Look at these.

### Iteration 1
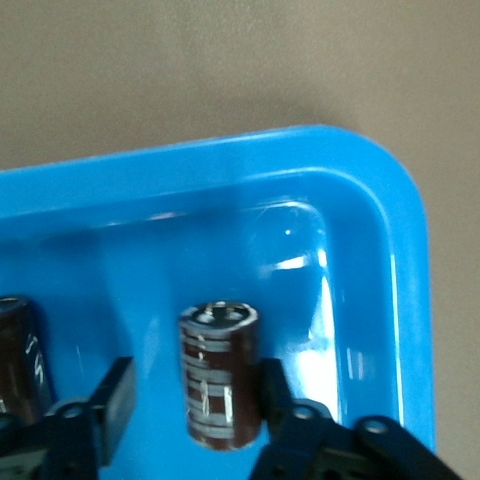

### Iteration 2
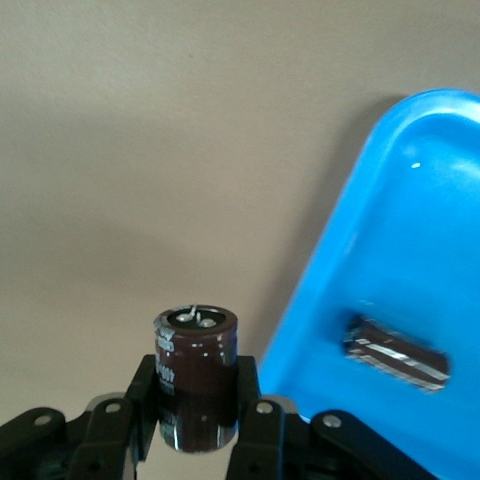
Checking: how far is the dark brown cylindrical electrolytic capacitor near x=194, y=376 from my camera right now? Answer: About 5.1 in
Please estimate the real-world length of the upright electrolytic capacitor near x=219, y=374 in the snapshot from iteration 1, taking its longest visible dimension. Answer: About 2.1 in
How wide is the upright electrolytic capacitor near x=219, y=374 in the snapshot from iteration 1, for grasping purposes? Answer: About 1.1 in
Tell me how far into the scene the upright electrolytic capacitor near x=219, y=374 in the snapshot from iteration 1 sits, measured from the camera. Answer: About 5.2 in
